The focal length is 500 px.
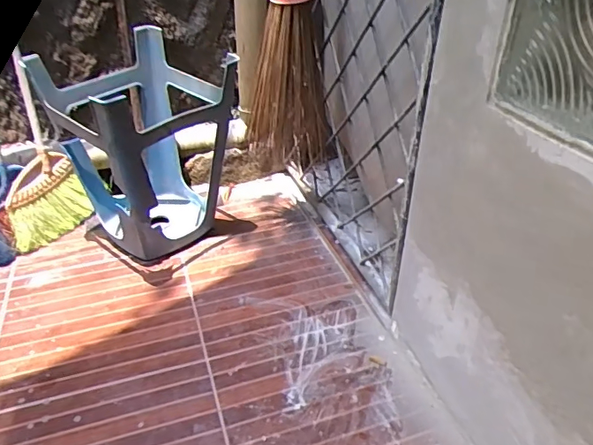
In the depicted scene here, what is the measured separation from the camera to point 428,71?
737 millimetres

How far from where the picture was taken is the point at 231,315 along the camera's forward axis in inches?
42.00

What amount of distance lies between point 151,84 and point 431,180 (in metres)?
0.765

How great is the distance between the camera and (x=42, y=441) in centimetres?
83.1

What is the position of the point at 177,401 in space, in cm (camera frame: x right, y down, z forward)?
(-21.4, 32.2, 90.0)

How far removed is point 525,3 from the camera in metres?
0.557

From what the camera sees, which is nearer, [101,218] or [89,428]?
[89,428]

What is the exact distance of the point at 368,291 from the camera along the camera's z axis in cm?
109.9

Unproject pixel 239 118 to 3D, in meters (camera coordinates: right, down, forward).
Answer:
(-0.160, -0.291, 1.406)

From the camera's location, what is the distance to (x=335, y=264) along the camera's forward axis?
1188mm

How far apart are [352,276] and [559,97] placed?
0.681 meters

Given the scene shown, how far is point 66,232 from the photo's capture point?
1276 mm

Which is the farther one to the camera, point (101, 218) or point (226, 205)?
point (226, 205)

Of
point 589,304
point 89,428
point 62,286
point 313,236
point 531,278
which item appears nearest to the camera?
point 589,304

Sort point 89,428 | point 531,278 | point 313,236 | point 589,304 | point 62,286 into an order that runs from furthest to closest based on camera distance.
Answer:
point 313,236 > point 62,286 > point 89,428 > point 531,278 > point 589,304

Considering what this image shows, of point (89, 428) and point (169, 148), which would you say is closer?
point (89, 428)

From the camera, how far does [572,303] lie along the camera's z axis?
571 millimetres

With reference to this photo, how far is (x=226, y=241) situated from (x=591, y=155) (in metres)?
0.911

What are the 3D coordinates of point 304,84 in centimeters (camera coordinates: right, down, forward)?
(1.8, -30.2, 109.5)

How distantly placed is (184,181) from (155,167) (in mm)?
101

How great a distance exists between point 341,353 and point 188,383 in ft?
0.971

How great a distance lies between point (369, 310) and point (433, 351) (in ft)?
0.719

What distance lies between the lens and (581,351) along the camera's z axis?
57.0cm
